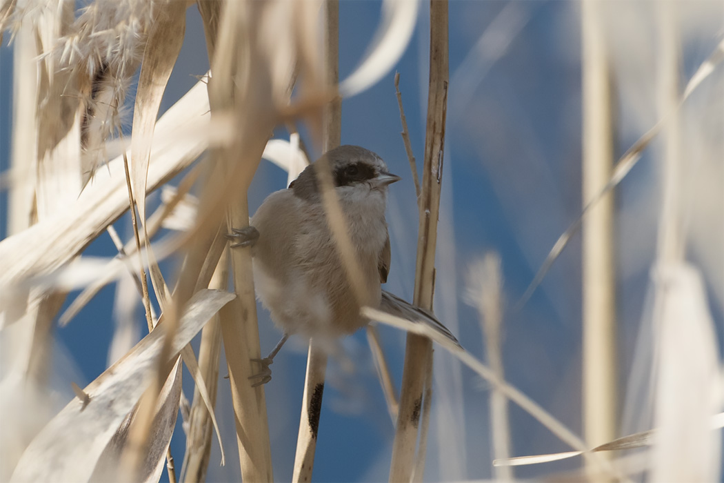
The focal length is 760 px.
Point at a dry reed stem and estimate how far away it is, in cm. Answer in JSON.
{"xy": [132, 245], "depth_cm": 18.6}
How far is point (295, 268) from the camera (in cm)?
23.6
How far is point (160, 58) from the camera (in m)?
0.15
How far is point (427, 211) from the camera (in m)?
0.19
